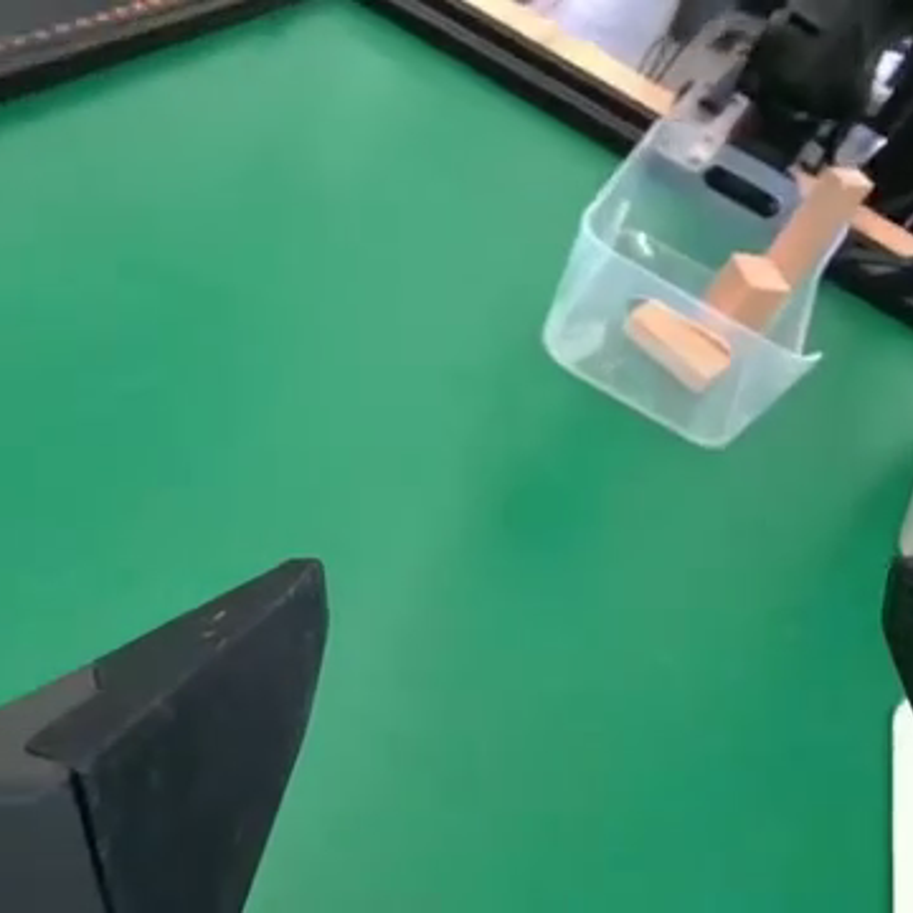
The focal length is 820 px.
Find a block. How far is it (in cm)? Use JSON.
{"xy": [670, 338], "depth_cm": 41.3}
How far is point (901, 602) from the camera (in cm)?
10.4
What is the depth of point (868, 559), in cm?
44.5
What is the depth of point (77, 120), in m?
0.442
